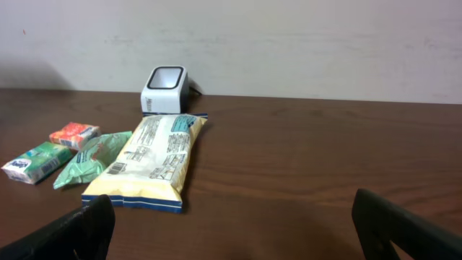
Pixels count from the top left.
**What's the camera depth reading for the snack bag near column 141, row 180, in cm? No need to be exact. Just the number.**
30

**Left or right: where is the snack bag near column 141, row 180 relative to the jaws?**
left

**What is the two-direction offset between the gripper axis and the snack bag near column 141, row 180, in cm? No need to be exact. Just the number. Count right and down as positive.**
(-11, 11)

